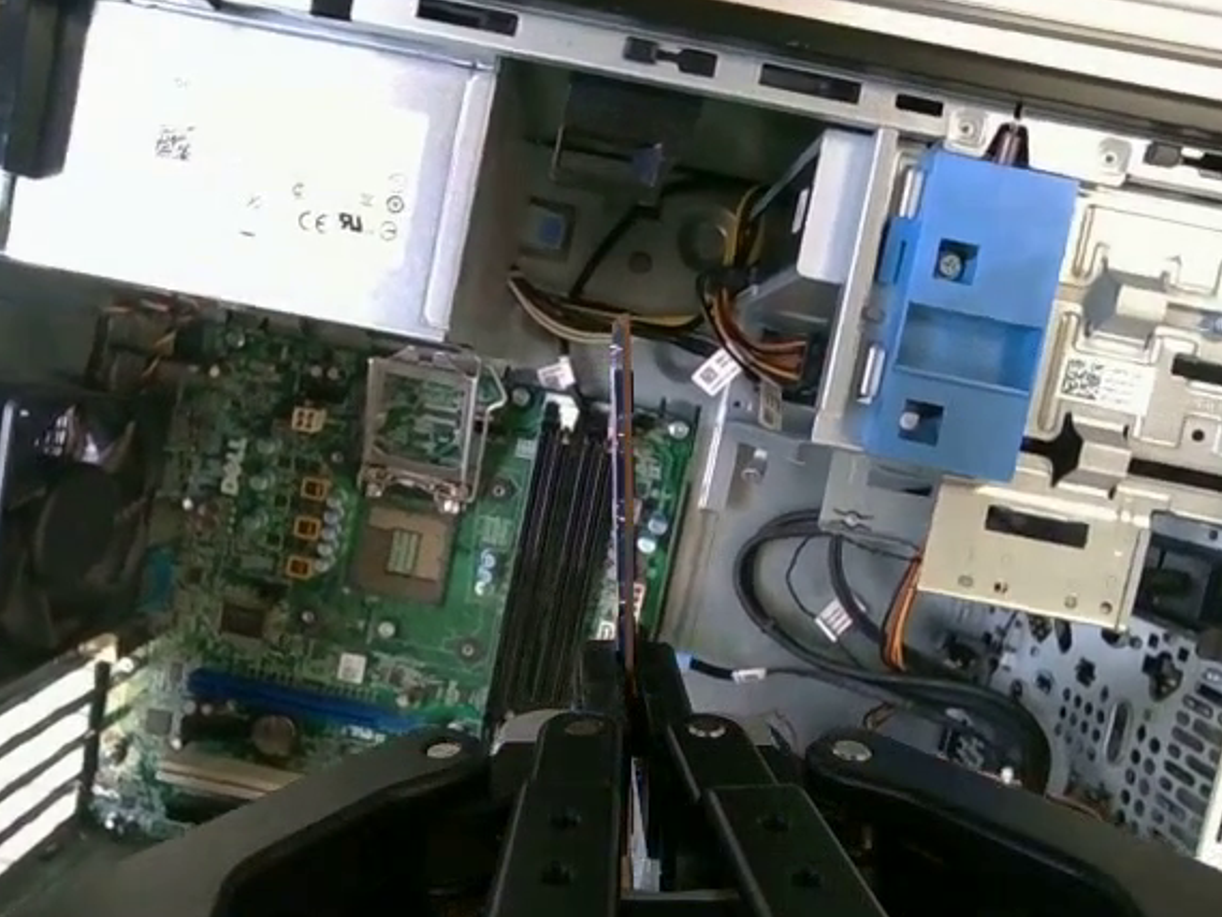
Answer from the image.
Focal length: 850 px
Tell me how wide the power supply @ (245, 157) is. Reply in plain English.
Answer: The real-world width of the power supply @ (245, 157) is close to 0.075 m.
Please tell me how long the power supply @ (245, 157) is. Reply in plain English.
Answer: The longest measurement of the power supply @ (245, 157) is around 0.115 m.
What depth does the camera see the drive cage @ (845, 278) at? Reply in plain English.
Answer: The distance from the camera to the drive cage @ (845, 278) is 0.232 m.
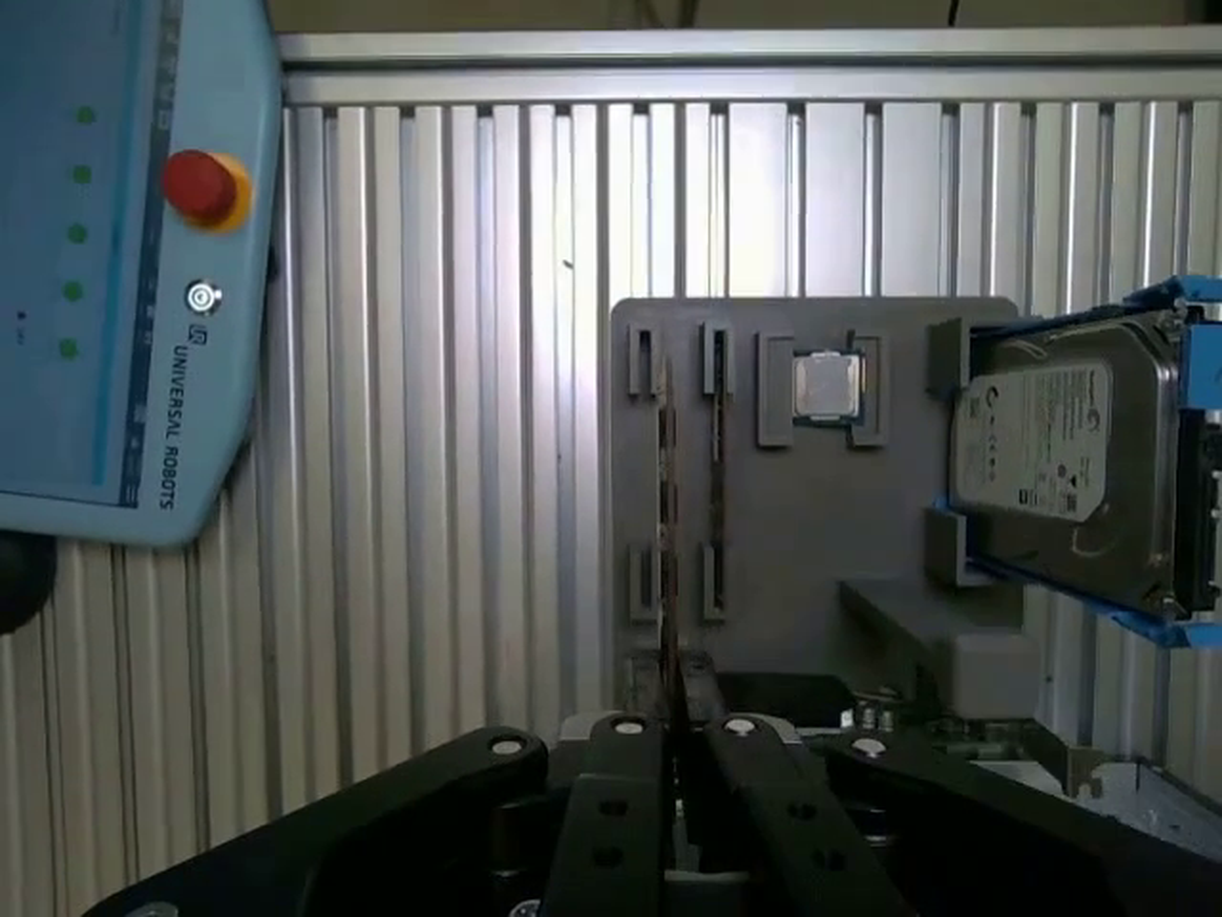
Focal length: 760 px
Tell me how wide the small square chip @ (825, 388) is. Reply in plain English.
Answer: The real-world width of the small square chip @ (825, 388) is close to 0.032 m.
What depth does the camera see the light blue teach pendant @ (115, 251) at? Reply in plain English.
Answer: The distance from the camera to the light blue teach pendant @ (115, 251) is 0.358 m.
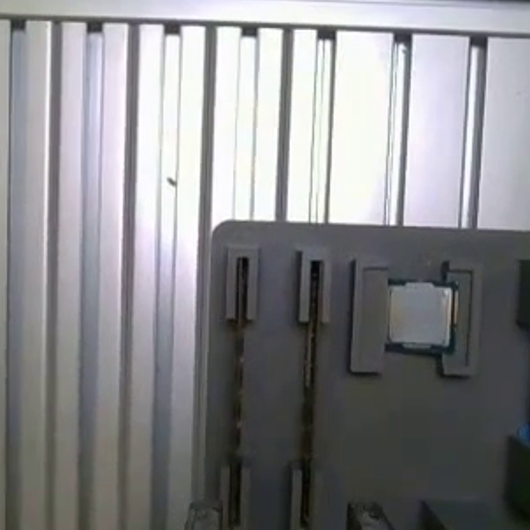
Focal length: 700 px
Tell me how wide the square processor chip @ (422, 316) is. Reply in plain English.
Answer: The real-world width of the square processor chip @ (422, 316) is close to 0.032 m.
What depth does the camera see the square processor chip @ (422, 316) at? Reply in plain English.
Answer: The distance from the camera to the square processor chip @ (422, 316) is 0.351 m.
